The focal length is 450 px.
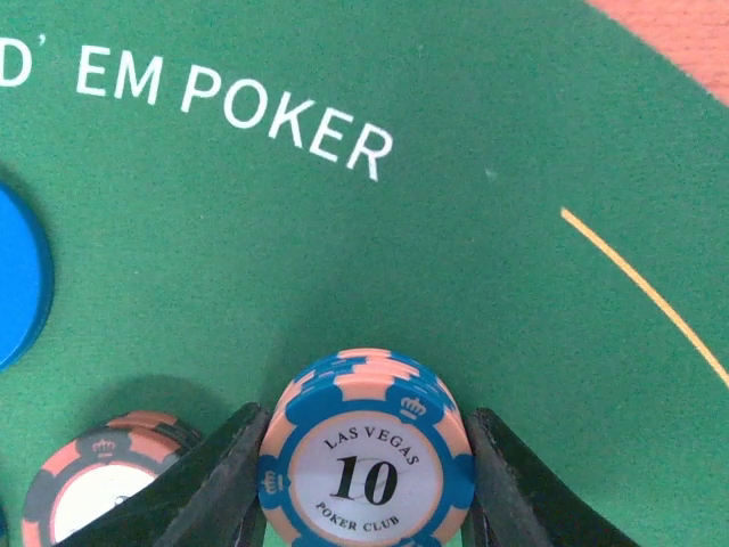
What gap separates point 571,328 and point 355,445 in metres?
0.051

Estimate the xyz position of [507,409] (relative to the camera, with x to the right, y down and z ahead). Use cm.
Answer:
(3.0, 2.9, 9.5)

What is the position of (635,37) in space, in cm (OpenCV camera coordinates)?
(5.5, -4.8, 9.1)

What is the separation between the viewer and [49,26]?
0.312ft

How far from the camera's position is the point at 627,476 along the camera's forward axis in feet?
0.310

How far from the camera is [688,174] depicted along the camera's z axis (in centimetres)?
9.1

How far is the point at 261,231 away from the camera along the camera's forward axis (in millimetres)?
95

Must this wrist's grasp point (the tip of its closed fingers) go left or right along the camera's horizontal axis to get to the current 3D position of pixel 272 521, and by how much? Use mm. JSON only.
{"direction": "left", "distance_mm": 18}

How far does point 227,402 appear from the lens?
97 mm

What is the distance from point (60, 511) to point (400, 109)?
0.351 feet

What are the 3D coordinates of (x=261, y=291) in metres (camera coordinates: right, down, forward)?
(-0.022, 0.004, 0.096)

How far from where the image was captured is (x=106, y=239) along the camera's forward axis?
0.097 meters

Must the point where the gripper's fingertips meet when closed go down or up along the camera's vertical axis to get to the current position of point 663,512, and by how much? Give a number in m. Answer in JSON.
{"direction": "down", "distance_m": 0.017}

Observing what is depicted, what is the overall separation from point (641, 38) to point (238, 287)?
0.099 metres

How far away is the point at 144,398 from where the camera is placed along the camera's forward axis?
98 millimetres

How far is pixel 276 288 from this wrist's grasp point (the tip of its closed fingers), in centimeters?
3.6

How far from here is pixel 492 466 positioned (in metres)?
0.069

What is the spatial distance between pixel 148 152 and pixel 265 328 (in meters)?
0.046

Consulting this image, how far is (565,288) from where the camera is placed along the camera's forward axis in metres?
0.093

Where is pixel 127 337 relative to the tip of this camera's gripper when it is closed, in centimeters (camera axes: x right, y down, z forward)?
(-5.3, -2.0, 0.2)

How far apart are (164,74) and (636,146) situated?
100 mm

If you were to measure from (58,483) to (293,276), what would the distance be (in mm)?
63
